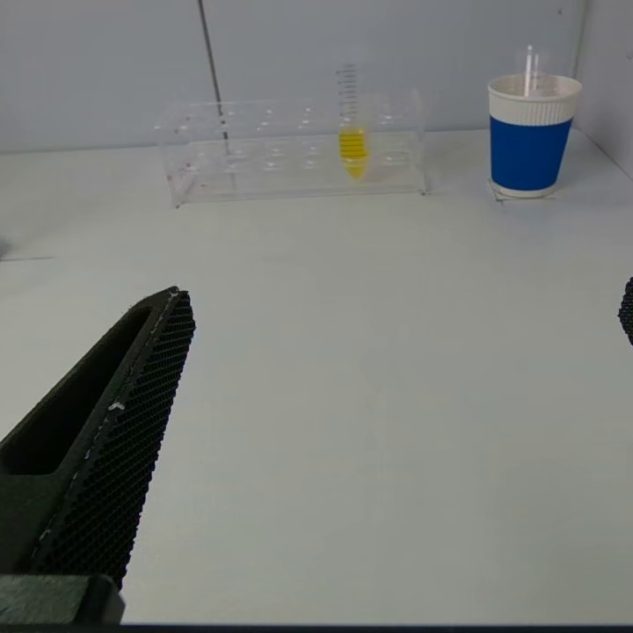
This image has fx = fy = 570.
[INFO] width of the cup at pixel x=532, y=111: 6.3 cm
